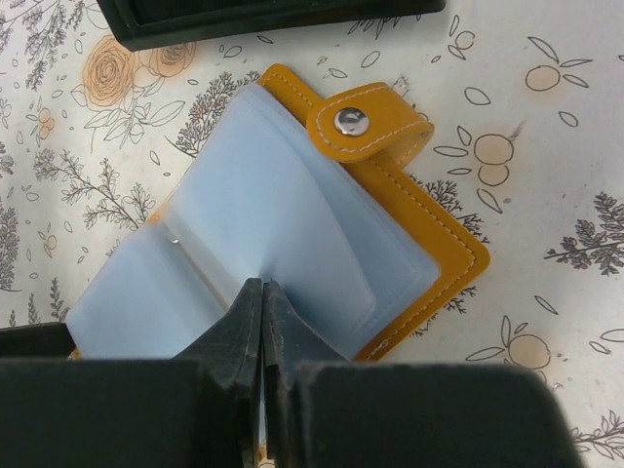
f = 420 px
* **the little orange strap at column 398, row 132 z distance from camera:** 125 millimeters.
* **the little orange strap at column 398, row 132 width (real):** 32 millimeters.
